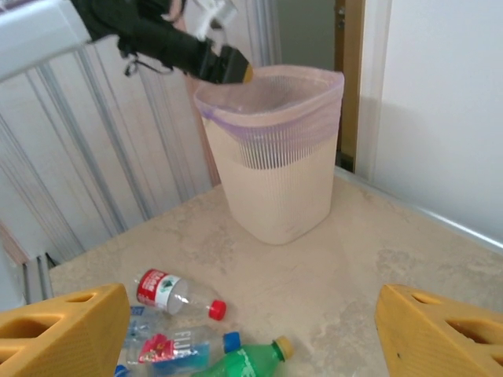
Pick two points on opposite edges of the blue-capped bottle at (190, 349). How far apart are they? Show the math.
Actual span ≈ 16.5 cm
Opposite edges: (127, 357), (240, 344)
Apparent span = √((240 - 127)² + (357 - 344)²) = 114 px
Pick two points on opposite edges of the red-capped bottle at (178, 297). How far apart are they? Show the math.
Actual span ≈ 6.4 cm
Opposite edges: (174, 314), (185, 278)
Apparent span = √((185 - 174)² + (314 - 278)²) = 38 px
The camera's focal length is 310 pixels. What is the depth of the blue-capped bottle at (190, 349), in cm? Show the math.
Distance from the camera = focal length × actual span / apparent span = 310 × 16.5 / 114 = 44.9 cm
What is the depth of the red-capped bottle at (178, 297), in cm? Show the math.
Distance from the camera = focal length × actual span / apparent span = 310 × 6.4 / 38 = 52.2 cm
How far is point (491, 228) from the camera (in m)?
0.65
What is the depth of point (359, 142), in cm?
86.1
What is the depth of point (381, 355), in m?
0.45
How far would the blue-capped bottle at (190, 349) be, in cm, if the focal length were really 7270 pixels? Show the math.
Distance from the camera = focal length × actual span / apparent span = 7270 × 16.5 / 114 = 1052.2 cm
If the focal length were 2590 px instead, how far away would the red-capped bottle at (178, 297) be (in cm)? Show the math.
Distance from the camera = focal length × actual span / apparent span = 2590 × 6.4 / 38 = 436.2 cm
